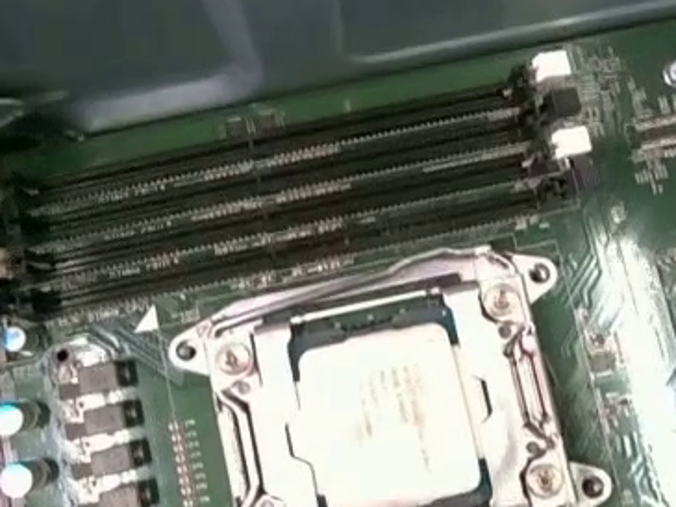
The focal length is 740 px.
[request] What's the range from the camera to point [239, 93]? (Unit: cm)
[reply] 20.1 centimetres.
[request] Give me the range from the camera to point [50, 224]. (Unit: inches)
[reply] 7.8 inches.
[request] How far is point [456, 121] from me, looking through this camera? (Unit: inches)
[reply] 7.8 inches.
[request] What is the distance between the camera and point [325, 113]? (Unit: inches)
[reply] 7.9 inches.
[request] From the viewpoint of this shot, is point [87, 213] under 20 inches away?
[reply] Yes.
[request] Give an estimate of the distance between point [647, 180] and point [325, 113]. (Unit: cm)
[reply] 8.9 centimetres.
